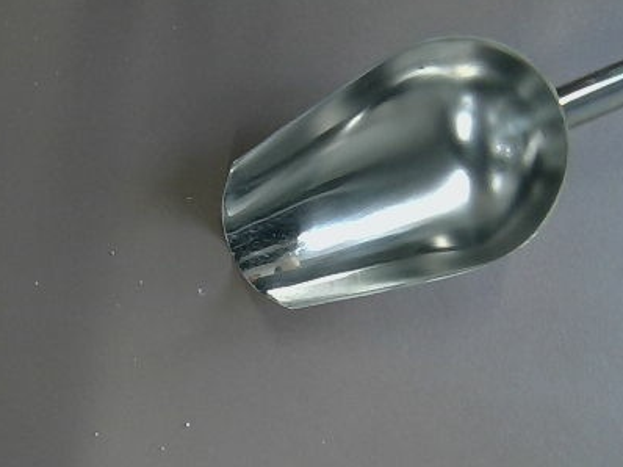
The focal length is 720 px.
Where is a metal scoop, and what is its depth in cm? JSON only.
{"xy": [398, 179], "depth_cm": 31.5}
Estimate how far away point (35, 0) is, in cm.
32.9
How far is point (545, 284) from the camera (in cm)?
35.0
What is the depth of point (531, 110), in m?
0.30
